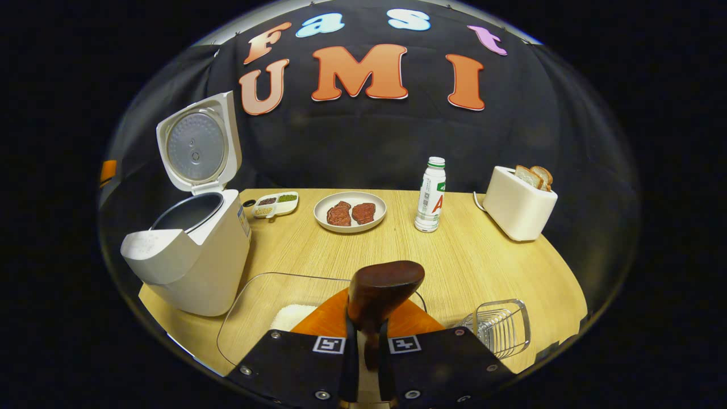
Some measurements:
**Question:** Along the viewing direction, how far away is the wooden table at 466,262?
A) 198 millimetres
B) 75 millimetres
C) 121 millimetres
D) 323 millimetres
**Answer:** D

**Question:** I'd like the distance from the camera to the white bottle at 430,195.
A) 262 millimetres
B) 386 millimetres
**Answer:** B

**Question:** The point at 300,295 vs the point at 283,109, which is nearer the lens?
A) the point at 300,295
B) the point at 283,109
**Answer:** A

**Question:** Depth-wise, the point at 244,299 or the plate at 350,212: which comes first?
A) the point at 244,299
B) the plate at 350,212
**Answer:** A

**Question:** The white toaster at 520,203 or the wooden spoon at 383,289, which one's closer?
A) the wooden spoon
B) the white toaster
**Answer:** A

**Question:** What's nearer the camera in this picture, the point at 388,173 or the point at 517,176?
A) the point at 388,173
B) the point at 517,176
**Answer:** B

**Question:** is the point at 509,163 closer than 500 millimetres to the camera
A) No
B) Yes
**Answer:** A

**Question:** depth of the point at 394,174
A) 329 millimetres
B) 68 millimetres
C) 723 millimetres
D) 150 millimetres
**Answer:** C

